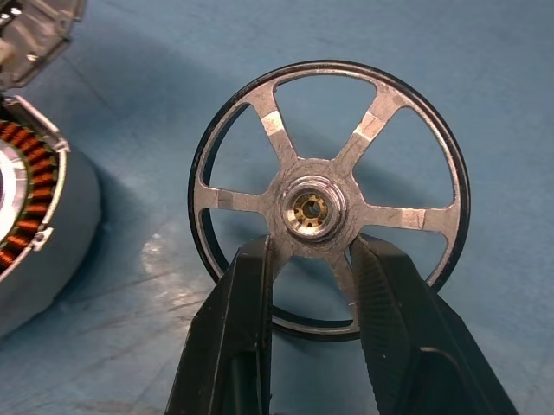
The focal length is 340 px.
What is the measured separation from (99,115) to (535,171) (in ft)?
0.710

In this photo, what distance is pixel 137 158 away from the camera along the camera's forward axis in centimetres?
16.0

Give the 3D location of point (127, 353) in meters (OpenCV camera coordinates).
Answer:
(-0.053, 0.052, 0.124)

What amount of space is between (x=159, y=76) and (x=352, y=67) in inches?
4.96

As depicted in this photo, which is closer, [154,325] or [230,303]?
[230,303]

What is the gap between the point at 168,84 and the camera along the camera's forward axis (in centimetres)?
18.0

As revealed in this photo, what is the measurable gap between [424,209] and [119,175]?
13.0 cm

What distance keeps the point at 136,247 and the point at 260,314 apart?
0.093 metres

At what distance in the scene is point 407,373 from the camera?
6.2cm

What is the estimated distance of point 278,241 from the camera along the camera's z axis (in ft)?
0.317

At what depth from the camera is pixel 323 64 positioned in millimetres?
94

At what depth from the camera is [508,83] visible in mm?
186

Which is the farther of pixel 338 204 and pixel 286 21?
pixel 286 21

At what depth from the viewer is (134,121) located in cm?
17.0

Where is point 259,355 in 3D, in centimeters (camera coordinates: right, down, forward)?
(-0.2, 2.6, 6.0)

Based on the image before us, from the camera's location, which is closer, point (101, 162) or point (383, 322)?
point (383, 322)

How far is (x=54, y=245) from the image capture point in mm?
116

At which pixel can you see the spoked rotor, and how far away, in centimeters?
(329, 199), 9.3 centimeters
